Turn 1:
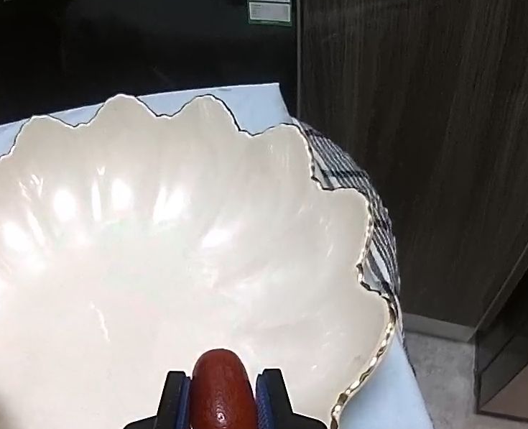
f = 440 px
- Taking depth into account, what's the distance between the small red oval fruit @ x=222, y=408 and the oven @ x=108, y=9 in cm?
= 47.3
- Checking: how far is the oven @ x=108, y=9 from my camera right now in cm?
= 44.4
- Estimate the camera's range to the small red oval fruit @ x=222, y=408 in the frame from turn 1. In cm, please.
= 10.3
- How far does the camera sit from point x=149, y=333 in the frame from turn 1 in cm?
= 22.4
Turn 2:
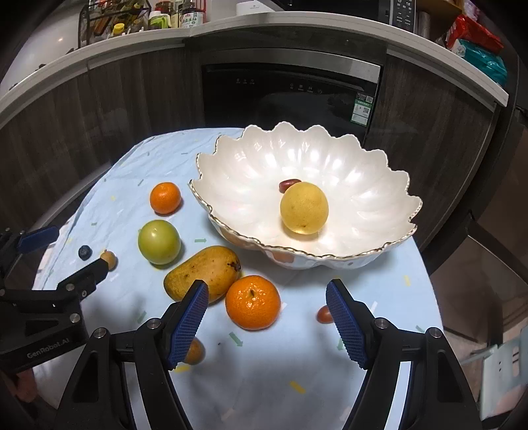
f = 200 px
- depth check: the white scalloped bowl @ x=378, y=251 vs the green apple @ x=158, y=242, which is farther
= green apple
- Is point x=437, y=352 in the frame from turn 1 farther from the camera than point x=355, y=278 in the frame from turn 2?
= Yes.
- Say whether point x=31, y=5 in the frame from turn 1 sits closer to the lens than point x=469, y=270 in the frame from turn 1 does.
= Yes.
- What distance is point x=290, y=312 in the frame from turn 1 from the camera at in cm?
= 21.2
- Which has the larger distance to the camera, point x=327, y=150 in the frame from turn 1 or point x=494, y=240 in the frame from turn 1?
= point x=494, y=240 in the frame from turn 1
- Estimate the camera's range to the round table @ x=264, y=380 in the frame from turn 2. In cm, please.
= 13.3
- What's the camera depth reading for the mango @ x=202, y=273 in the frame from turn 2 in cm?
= 16.7
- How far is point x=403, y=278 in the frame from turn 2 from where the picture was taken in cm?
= 19.8
